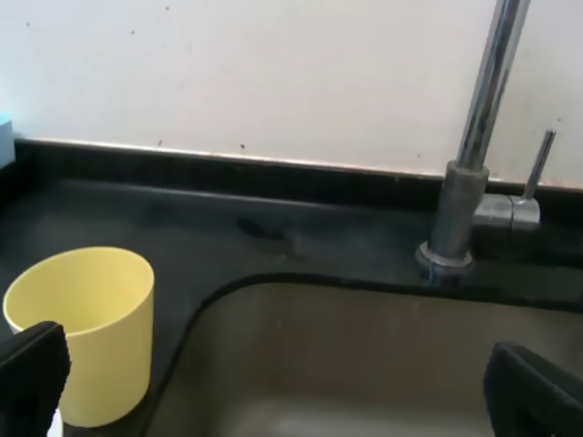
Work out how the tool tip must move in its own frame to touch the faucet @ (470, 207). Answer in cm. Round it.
right 17 cm; down 11 cm; forward 27 cm

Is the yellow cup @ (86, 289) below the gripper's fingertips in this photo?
no

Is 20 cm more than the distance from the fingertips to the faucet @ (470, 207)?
no

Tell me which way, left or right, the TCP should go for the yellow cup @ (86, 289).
left

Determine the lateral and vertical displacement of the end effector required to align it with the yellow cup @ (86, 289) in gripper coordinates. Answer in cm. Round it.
left 13 cm; down 10 cm

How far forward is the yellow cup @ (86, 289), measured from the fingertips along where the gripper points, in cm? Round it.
15 cm

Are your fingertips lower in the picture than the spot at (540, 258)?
yes

